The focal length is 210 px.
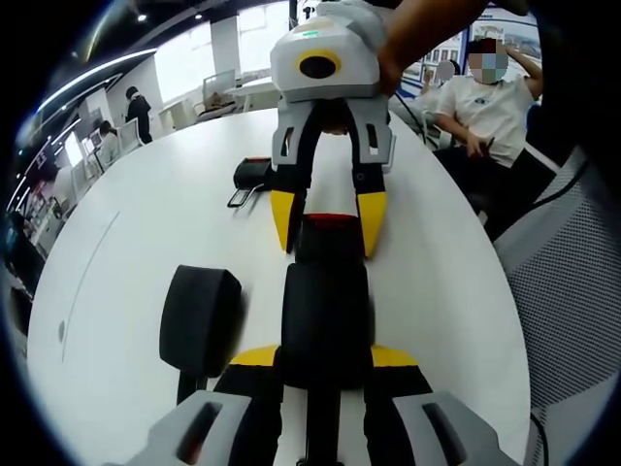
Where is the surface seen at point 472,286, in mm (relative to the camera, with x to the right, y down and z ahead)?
(136, 34, 147)

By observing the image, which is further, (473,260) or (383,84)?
(473,260)

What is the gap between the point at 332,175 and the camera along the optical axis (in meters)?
0.25

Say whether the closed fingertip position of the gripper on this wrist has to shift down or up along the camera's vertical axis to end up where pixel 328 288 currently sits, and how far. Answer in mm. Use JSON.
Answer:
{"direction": "up", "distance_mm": 35}

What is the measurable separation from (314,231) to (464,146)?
2.750 feet

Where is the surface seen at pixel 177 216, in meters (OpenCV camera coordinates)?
(-0.180, -0.042, 0.209)

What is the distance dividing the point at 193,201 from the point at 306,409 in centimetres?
25.7

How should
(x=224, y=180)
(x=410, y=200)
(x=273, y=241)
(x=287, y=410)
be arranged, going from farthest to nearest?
(x=224, y=180), (x=410, y=200), (x=273, y=241), (x=287, y=410)

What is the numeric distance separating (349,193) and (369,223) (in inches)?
3.37

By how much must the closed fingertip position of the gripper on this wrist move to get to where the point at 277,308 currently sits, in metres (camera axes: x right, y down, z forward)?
(-0.034, -0.016, 0.026)

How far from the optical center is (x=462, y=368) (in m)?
0.10

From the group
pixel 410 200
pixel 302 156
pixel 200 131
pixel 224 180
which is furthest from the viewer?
pixel 200 131

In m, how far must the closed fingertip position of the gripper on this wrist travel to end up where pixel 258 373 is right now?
0.05

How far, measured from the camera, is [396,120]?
42.5 cm

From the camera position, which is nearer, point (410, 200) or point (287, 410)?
point (287, 410)

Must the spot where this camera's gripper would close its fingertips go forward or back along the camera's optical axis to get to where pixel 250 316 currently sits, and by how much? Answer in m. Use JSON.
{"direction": "forward", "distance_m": 0.022}

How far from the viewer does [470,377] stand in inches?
3.93

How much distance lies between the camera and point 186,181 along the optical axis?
0.26m

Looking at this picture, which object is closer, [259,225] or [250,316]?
[250,316]

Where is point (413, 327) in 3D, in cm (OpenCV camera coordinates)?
(6.7, 5.6, 13.0)

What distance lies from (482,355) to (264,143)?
1.370 ft

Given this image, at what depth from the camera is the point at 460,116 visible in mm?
637

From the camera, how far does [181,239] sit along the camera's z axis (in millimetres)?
184

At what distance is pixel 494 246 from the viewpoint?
175 millimetres

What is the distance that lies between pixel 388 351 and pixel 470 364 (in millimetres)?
84

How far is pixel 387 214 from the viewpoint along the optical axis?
0.20 metres

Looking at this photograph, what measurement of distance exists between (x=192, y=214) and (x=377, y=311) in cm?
22.4
